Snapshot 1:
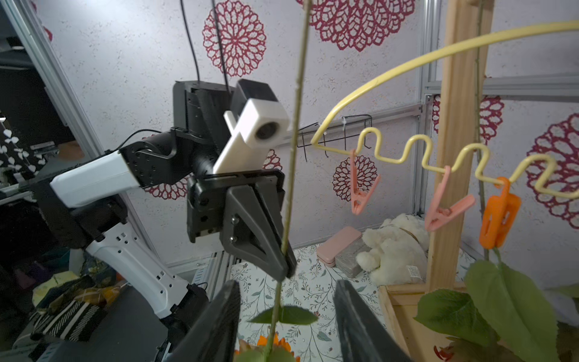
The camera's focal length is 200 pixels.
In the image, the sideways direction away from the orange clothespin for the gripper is left.
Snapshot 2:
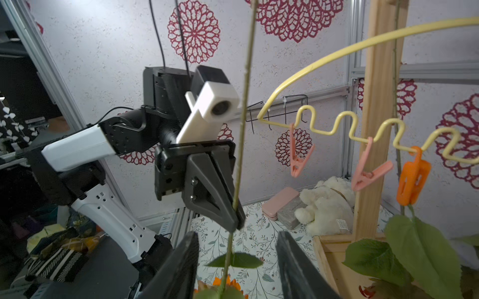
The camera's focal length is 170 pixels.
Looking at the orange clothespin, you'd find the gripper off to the left in this shot.
